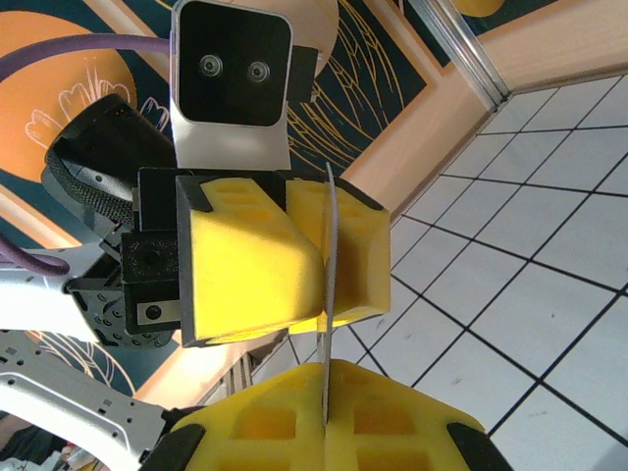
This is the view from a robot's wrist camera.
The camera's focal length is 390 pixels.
> How far from the camera would you say point (34, 74) is? Round it. Tell me briefly.
0.57 metres, roughly.
> How far from the camera would you say point (151, 353) is? Round it. Tell me briefly.
0.74 metres, roughly.
> How far from the camera would you say point (97, 373) is? Round it. Tell me briefly.
0.71 metres, roughly.
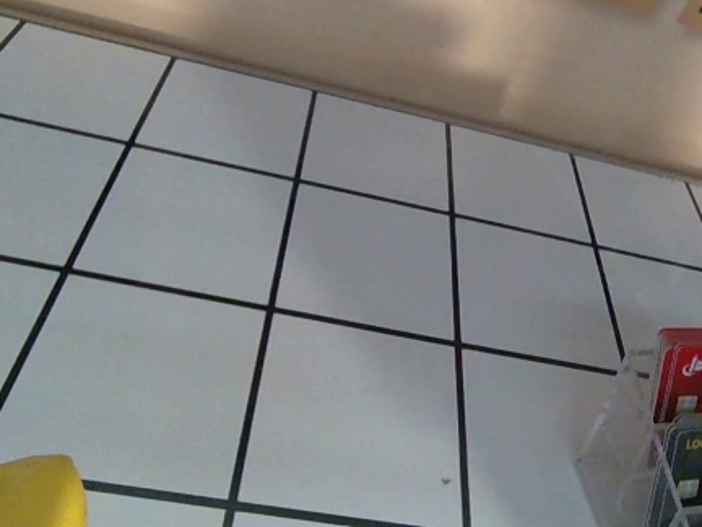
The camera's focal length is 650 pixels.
> How far from the camera would you say point (337, 319) is? Round it. Tell me briefly.
0.33 metres, roughly.
> How far from the camera would you say point (499, 171) is? Round it. Tell me briefly.
0.45 metres, roughly.
> How far from the camera would you say point (163, 282) is? Round it. Tell me briefly.
0.33 metres, roughly.
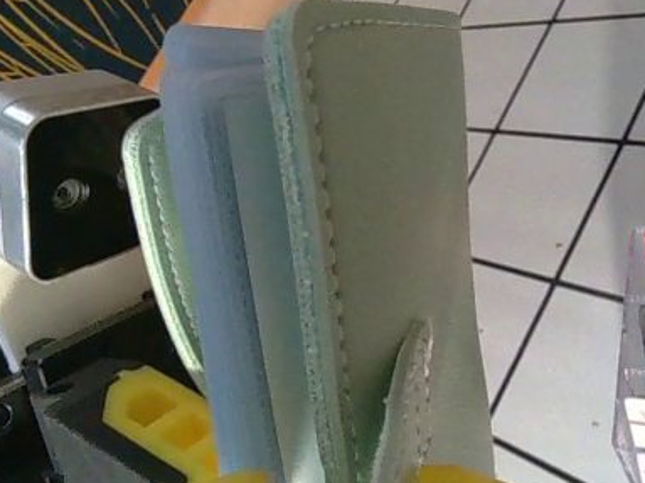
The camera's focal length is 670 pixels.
> How far from the camera would you say point (490, 345) is? Round it. Tell me briefly.
0.41 metres, roughly.
> How far from the camera would you say point (277, 95) is? Round it. Tell me briefly.
0.08 metres, roughly.
> How far from the camera would you say point (362, 377) is? Round it. Tell me briefly.
0.09 metres, roughly.
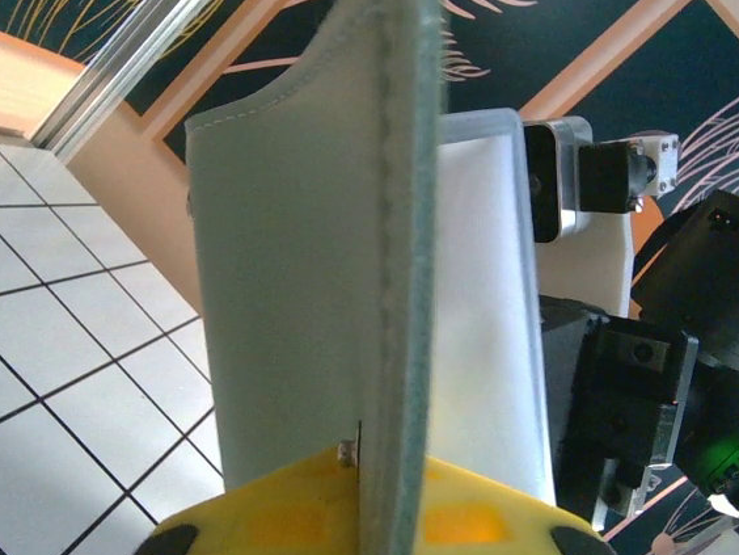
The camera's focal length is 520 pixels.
> How far from the camera would you say point (700, 286) is? Round it. Tell me briefly.
0.21 metres, roughly.
> How far from the camera would you say point (71, 232) is? Round it. Tell me briefly.
0.59 metres, roughly.
> How far from the camera would you say point (169, 159) is? Round it. Tell me briefly.
0.72 metres, roughly.
